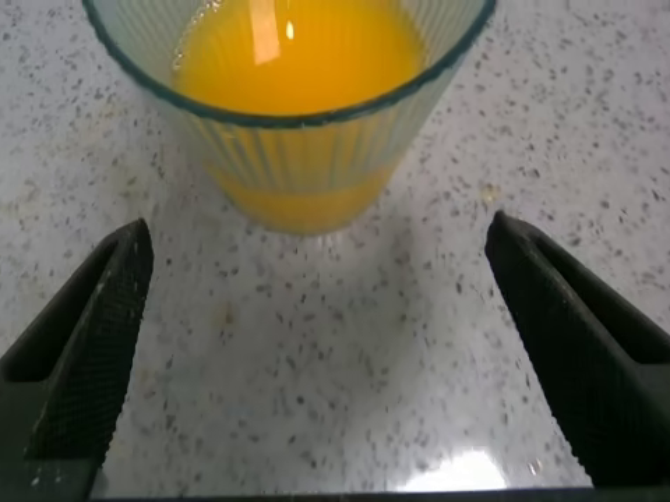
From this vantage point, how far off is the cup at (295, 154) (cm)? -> 9.1 cm
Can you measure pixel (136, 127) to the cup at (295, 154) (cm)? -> 13.5 cm
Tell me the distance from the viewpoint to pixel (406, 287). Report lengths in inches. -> 7.2 in
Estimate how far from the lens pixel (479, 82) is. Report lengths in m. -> 0.201 m
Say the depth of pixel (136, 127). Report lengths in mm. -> 193 mm
